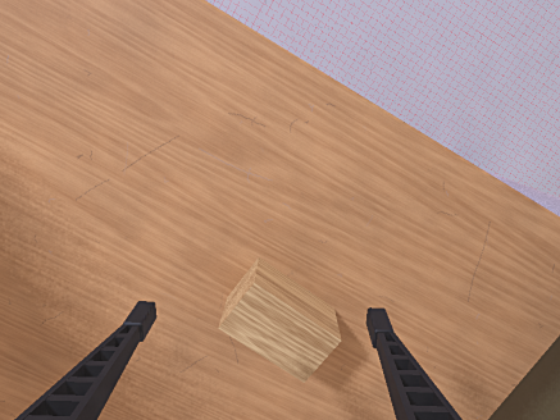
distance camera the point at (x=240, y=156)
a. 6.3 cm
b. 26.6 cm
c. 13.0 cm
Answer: b
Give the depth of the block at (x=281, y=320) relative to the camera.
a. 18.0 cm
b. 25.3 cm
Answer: b
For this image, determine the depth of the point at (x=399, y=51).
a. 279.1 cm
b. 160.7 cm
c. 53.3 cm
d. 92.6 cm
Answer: d
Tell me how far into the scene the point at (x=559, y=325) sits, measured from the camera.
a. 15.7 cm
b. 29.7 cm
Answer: b
